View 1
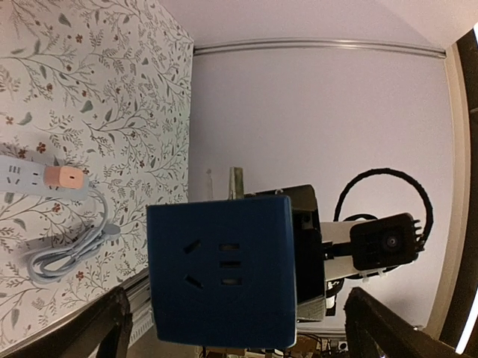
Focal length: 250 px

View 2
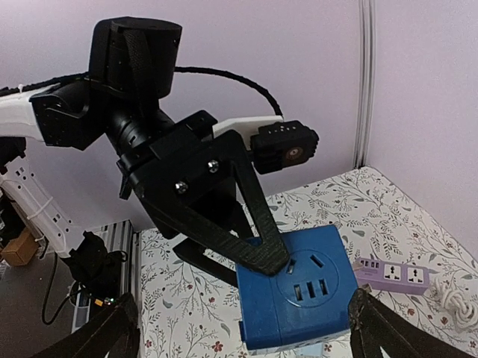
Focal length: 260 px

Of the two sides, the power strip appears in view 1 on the left.
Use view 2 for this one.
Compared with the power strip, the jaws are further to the left in the image.
